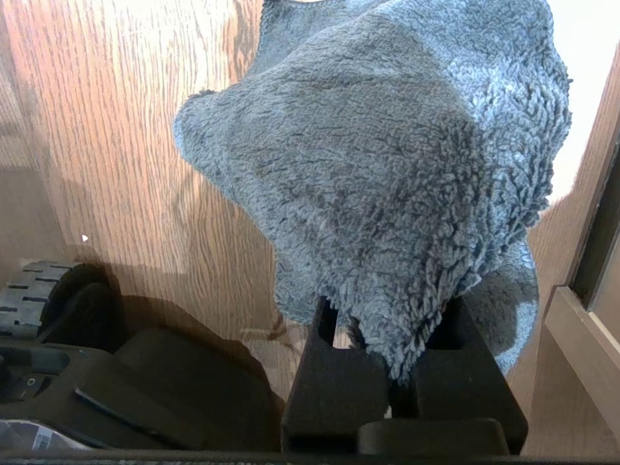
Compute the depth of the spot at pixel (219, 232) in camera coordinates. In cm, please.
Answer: 50.7 centimeters
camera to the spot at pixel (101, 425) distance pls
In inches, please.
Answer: 13.1 inches
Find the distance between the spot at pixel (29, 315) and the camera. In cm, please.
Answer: 42.9 centimeters
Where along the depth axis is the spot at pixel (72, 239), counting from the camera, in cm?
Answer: 52.9 centimeters
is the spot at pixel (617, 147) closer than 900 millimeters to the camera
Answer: Yes
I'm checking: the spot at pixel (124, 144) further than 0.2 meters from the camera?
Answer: Yes
